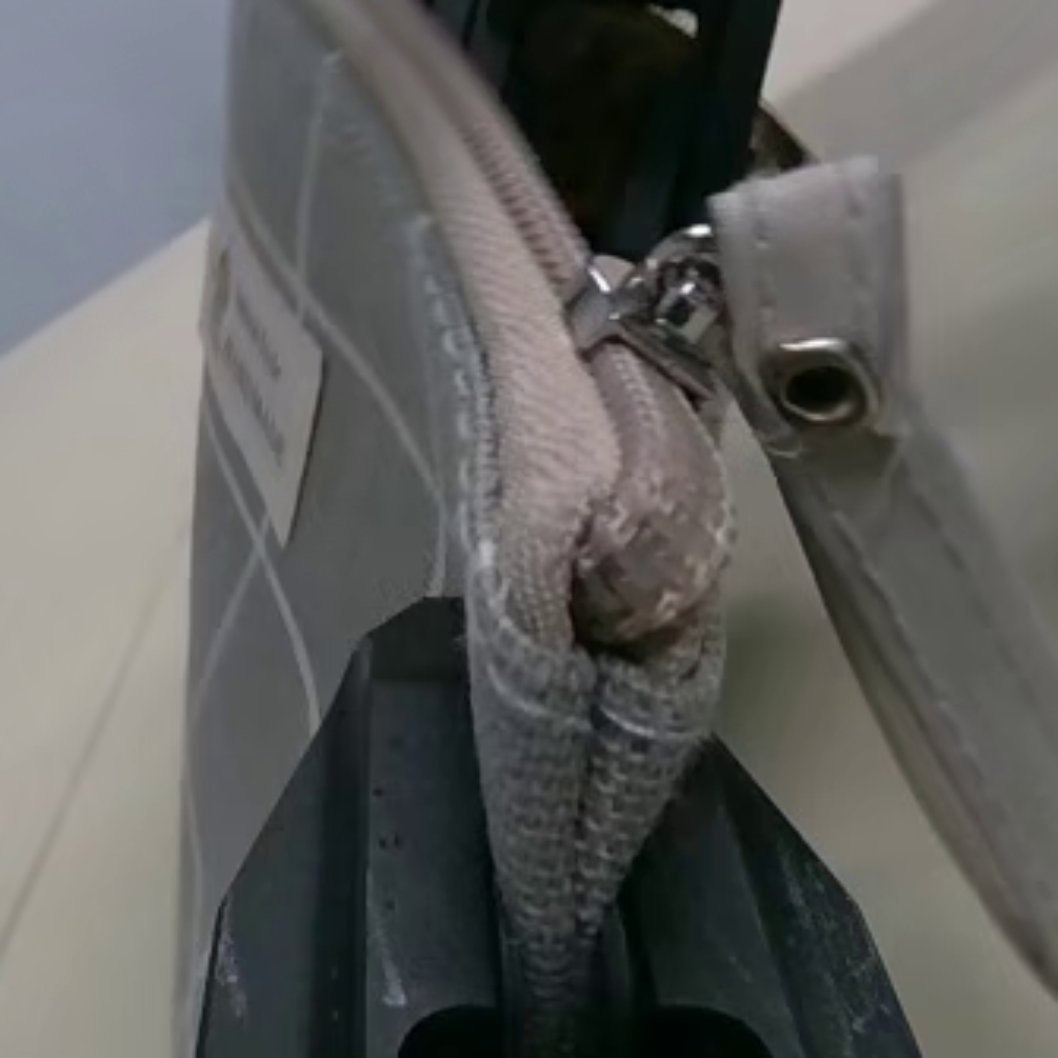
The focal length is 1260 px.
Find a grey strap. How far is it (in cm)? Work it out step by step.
Pixel: (936, 623)
Edges: (835, 624), (1003, 560)
Apparent size = √((1003 - 835)² + (624 - 560)²) = 180 px
True size ≈ 1.2 cm
Depth = focal length · true size / apparent size = 1260 · 1.2 / 180 = 8.4 cm
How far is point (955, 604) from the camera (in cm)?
8.4
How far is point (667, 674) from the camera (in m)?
0.064
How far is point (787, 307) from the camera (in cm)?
7.6
